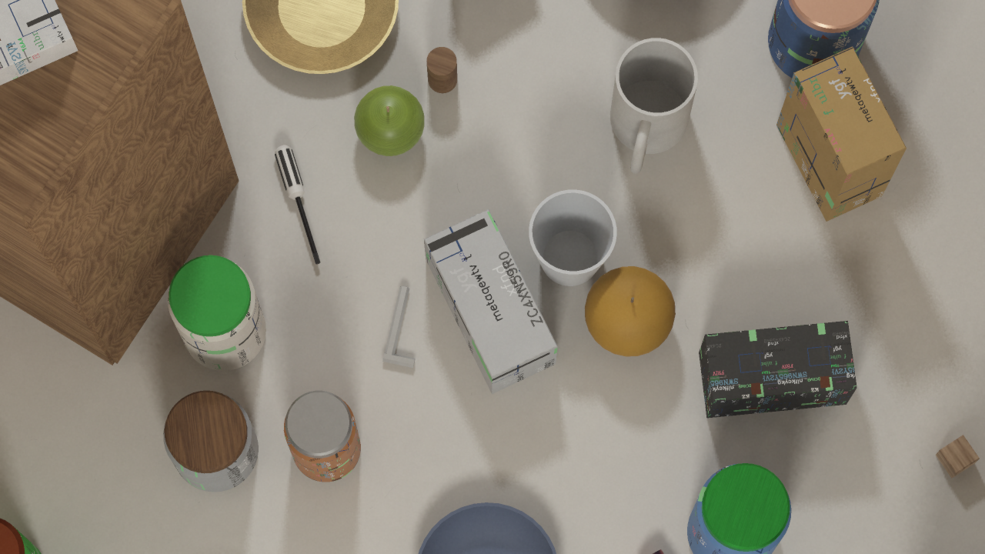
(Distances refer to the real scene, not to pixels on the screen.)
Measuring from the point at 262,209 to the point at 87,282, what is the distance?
0.304m

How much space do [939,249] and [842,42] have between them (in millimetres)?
221

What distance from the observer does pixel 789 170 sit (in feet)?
8.078

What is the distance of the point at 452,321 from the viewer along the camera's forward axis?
7.961 feet

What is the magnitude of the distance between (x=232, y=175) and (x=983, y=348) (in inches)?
27.52

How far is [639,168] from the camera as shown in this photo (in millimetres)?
2396

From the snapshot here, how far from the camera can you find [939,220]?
2.450 meters

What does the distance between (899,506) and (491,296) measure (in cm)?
41.1

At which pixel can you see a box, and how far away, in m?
[777, 369], 2.340 m

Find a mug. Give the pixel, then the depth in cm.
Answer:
(652, 97), 247.5 cm

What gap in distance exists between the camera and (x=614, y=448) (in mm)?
2397

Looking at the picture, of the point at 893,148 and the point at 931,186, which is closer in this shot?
the point at 893,148

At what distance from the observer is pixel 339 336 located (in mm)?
2423

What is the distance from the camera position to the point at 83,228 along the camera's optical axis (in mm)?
2090

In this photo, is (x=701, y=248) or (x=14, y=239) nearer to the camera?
(x=14, y=239)

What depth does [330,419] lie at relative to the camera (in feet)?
7.480

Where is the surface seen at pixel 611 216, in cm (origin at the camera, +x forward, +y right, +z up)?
(236.0, 10.5, 5.3)

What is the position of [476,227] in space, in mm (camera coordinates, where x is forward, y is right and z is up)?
(2373, -14, 44)
